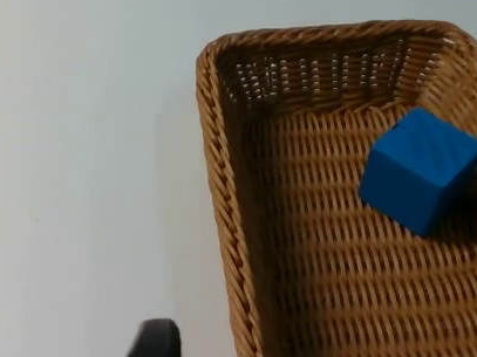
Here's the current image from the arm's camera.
Query: Would you need to subtract from the basket at (372,325)'s x-coordinate to reach the centre's x?
Result: yes
Query: With sorted(objs, key=lambda o: -o.x), would the basket at (372,325) appear after or before a detection at the image's centre column?
Result: before
